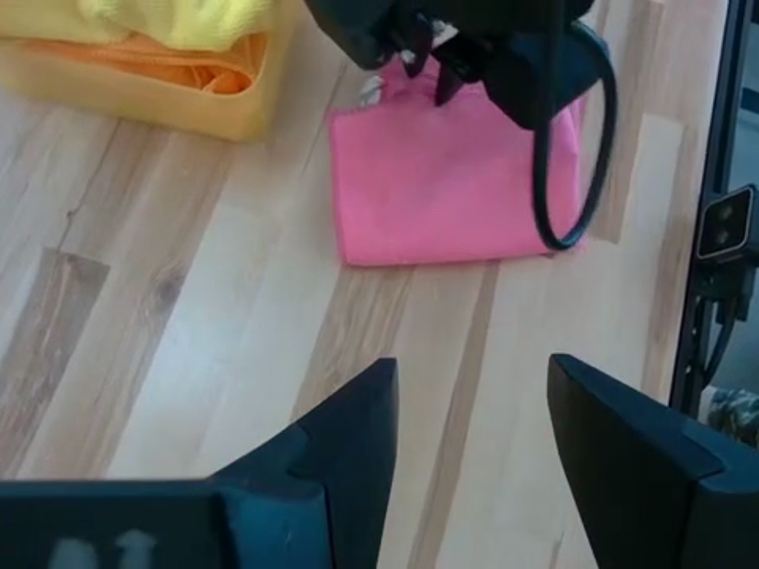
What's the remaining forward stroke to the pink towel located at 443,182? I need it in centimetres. about 24.9 centimetres
